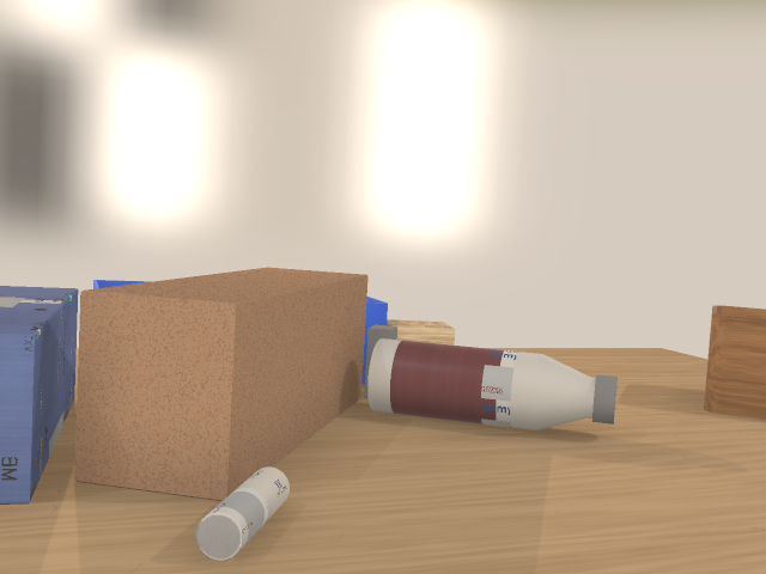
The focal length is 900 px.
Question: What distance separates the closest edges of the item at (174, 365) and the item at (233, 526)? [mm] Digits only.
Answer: 10

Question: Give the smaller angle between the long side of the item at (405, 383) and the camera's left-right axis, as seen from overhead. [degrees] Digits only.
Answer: 16

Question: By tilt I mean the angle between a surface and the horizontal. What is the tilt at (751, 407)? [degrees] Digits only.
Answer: 90

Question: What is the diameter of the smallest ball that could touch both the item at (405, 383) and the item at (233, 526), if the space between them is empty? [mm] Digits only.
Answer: 190

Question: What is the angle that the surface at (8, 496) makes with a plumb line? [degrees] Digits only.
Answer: 2

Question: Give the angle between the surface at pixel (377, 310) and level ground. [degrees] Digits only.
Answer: 90

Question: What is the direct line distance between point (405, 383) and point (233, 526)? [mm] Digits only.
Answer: 255

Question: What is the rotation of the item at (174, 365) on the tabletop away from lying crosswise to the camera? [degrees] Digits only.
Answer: 77

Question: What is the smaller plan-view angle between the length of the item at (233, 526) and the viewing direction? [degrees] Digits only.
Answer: 10

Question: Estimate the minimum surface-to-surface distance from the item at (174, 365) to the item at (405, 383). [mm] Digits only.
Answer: 17

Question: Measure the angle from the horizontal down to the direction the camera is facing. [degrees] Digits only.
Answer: 5

